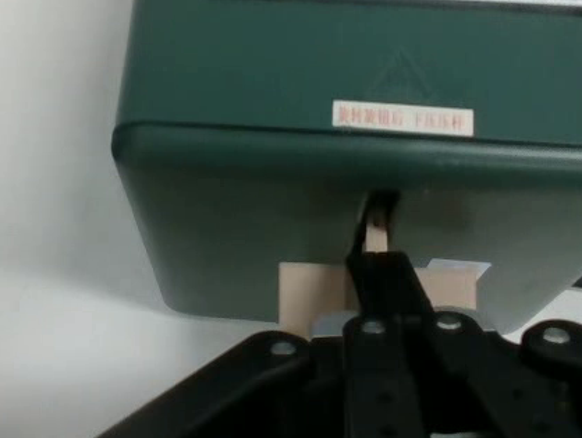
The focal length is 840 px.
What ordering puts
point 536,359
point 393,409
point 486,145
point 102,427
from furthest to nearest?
point 102,427 → point 486,145 → point 536,359 → point 393,409

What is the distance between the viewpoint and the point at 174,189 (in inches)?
7.85

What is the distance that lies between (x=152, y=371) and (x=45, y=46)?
157 mm

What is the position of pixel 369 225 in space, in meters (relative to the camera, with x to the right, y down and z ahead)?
(0.019, 0.002, 0.207)

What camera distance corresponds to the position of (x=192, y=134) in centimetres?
18.6

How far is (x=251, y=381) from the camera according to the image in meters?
0.13

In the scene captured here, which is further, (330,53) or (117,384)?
(117,384)

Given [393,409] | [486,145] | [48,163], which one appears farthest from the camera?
[48,163]

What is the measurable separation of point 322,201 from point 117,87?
19.7 cm

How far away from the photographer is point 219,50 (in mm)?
192

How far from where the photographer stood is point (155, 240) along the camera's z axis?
0.24 metres

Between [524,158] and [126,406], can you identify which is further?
[126,406]

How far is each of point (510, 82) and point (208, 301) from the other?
0.497 feet

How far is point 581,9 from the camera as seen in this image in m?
0.20

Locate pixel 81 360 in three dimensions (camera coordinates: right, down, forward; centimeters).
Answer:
(-8.1, 5.5, 32.4)

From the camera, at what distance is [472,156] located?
0.604 feet

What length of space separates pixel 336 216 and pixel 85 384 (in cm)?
15.7

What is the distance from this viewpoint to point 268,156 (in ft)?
0.61

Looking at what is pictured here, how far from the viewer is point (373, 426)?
11.4cm

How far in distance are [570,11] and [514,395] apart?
0.364 ft

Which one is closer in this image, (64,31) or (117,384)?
(117,384)

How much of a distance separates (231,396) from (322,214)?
8.5 cm

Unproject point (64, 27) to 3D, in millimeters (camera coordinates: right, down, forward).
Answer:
(-103, -88, 380)
